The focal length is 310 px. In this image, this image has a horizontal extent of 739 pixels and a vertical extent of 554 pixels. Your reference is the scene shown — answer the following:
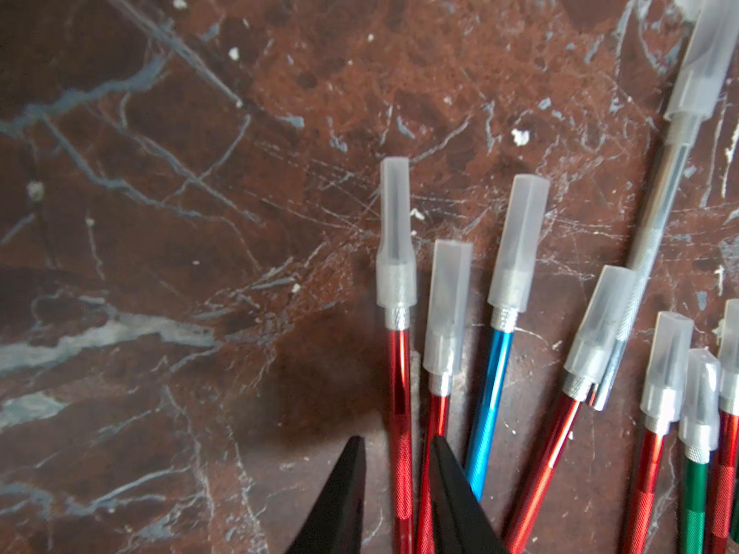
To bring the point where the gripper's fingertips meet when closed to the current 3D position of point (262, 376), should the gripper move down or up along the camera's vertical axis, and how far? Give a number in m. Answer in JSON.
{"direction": "up", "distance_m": 0.020}

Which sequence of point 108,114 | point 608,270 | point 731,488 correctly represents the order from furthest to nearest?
point 731,488 → point 608,270 → point 108,114

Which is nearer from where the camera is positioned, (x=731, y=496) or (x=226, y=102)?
(x=226, y=102)

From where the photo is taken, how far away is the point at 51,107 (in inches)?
3.33

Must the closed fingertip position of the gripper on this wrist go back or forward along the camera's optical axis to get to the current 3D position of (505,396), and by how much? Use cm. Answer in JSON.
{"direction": "forward", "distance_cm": 2.1}

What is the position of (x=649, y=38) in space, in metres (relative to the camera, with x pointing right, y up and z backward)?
(0.095, 0.076, -0.097)

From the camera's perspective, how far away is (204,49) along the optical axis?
3.35 inches

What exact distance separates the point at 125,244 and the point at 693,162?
19.4cm

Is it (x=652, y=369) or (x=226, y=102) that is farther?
(x=652, y=369)

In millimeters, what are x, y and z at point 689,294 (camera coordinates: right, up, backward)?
(134, -7, -118)

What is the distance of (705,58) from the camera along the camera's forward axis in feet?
0.297

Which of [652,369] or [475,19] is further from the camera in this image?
[652,369]

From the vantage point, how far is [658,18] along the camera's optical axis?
9.6 centimetres

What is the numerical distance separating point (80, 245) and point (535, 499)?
0.566 ft

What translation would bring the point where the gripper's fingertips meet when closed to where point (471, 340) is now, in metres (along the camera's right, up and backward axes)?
(0.029, 0.028, -0.015)

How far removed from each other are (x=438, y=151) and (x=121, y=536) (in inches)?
6.12

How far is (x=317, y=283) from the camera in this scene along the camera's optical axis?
0.100m

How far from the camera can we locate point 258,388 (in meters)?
0.105

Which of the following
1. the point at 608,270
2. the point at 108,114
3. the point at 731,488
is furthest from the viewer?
the point at 731,488

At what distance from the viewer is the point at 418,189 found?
98 mm

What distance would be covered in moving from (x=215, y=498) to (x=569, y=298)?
5.59 inches

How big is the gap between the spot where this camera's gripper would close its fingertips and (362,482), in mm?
13

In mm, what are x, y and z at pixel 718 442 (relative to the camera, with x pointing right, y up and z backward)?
(163, -73, -131)

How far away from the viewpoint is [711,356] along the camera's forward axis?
116 millimetres

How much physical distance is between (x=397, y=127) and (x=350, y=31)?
0.088ft

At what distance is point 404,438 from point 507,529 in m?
0.071

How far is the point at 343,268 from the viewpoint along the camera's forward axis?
0.100 m
